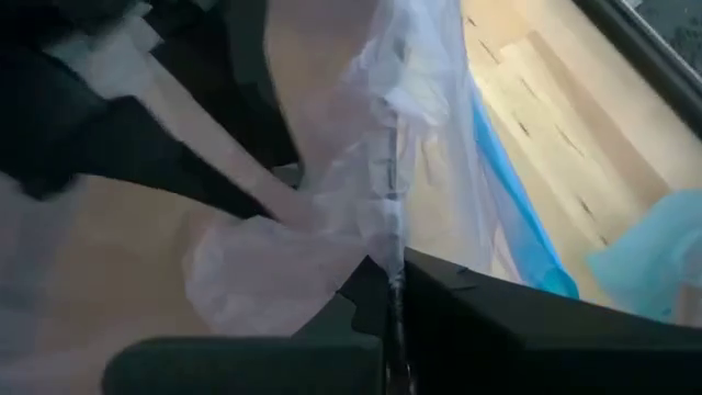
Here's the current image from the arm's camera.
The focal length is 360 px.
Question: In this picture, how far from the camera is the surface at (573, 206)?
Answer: Approx. 0.322 meters.

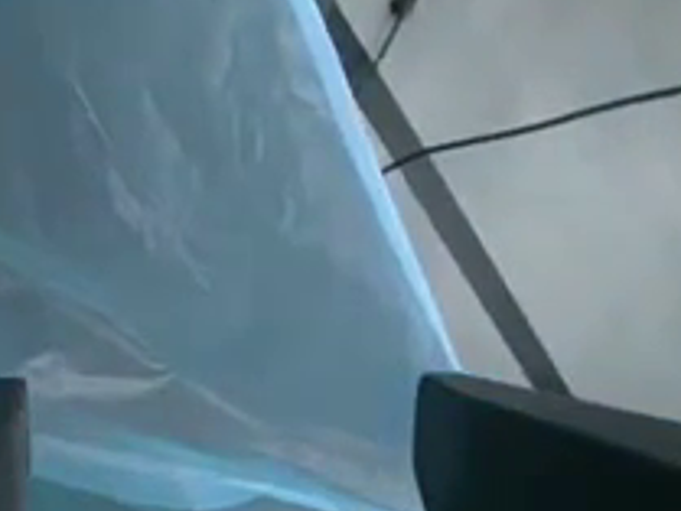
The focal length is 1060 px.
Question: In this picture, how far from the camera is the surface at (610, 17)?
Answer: Approx. 2.330 meters.

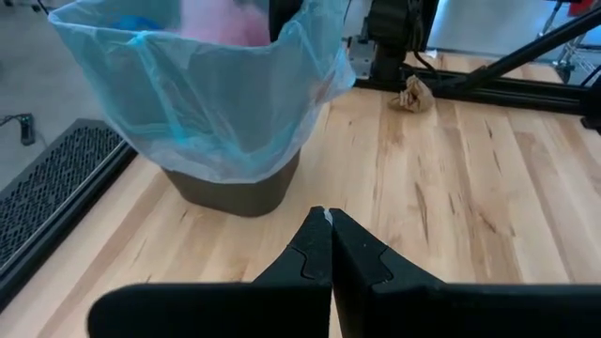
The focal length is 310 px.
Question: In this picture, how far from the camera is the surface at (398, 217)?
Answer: Approx. 0.398 meters.

